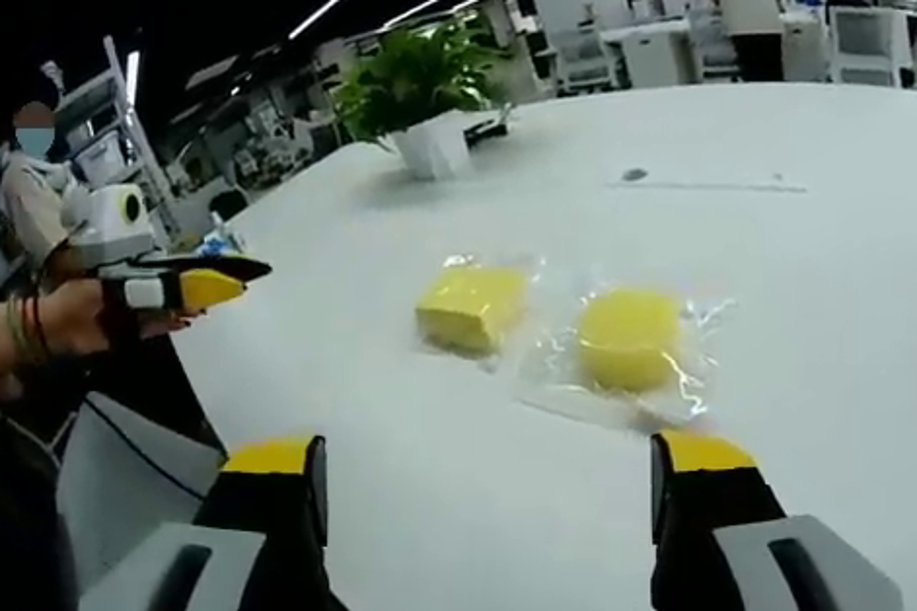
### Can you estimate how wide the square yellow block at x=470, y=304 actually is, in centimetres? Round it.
The square yellow block at x=470, y=304 is approximately 10 centimetres in width.

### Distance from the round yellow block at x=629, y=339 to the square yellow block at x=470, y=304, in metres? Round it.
Straight-line distance, the square yellow block at x=470, y=304 to the round yellow block at x=629, y=339: 0.15 metres.

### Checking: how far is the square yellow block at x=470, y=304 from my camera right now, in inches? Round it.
The range from the camera to the square yellow block at x=470, y=304 is 14 inches.

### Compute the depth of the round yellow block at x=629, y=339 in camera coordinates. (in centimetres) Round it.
Relative to the camera, the round yellow block at x=629, y=339 sits at a depth of 27 centimetres.

